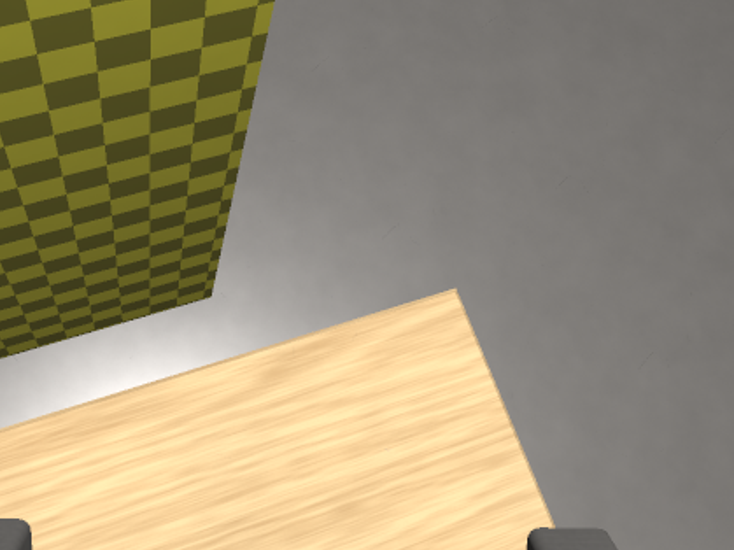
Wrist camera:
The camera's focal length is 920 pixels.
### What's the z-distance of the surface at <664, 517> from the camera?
118.5 cm

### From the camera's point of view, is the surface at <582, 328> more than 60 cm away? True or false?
true

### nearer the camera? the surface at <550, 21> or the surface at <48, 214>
the surface at <48, 214>

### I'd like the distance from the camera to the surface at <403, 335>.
39.6 cm

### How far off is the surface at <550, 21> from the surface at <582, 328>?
46.8 cm

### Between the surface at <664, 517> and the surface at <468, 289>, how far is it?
36.5 cm

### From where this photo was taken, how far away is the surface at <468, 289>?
122.5 cm

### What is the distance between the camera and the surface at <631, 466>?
119.7 cm

